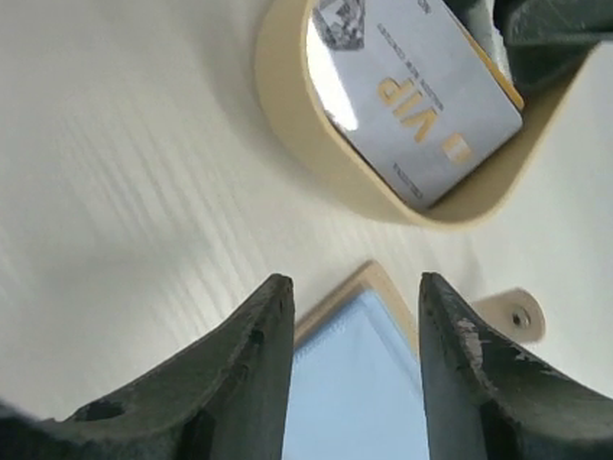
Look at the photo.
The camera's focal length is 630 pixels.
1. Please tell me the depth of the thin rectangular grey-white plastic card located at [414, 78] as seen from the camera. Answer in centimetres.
Looks like 22.1 cm.
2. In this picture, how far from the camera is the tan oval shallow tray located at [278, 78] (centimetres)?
Estimated at 19.6 cm.
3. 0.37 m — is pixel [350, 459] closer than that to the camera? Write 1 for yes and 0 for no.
1
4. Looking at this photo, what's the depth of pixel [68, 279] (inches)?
Approximately 7.6 in.
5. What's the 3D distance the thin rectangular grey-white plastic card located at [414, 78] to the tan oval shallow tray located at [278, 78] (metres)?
I'd say 0.054 m.
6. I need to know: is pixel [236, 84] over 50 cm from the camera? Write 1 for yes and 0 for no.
0
